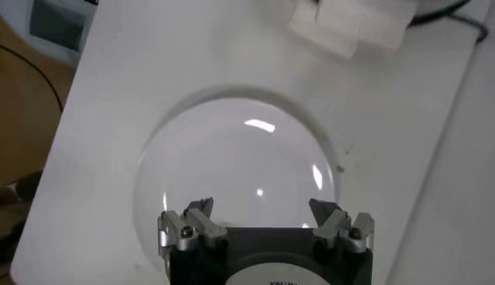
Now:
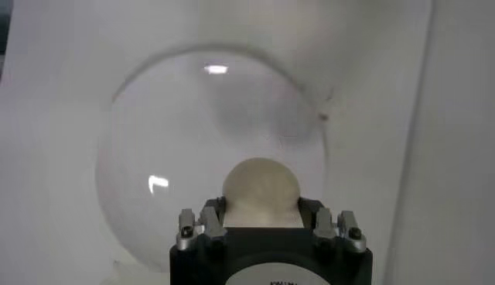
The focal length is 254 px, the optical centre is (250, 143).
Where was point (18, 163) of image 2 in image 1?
[70, 176]
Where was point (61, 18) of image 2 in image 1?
[125, 65]
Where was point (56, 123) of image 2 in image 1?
[105, 149]
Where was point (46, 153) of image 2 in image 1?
[93, 172]
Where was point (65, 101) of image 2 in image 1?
[115, 132]
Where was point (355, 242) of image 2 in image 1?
on the gripper
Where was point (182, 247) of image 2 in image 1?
on the gripper
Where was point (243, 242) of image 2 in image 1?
on the gripper
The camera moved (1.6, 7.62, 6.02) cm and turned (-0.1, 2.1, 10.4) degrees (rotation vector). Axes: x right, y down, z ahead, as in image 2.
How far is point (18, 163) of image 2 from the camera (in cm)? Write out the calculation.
Match in image 1: (70, 176)
Lens distortion: small
With the camera's turn undone = (70, 176) rotated by (0.1, -2.1, -10.4) degrees = (65, 210)
Parallax in x = 65 - 18 = 47 px
Pixels from centre = 65 - 250 = -185 px
Depth = (focal length * move right - pixels from centre * move ahead) / parallax = (254 * 1.6 - (-185) * 6.02) / 47 = (406.4 - (-1113.7)) / 47 = 1520.1 / 47 = 32.3 cm
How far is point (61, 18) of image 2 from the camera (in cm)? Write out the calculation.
Match in image 1: (125, 65)
Lens distortion: small
With the camera's turn undone = (125, 65) rotated by (0.1, -2.1, -10.4) degrees = (101, 88)
Parallax in y = 88 - 18 = 70 px
Pixels from centre = 88 - 143 = -55 px
Depth = (focal length * move down - pixels from centre * move ahead) / parallax = (254 * 7.62 - (-55) * 6.02) / 70 = (1935.48 - (-331.1)) / 70 = 2266.58 / 70 = 32.4 cm
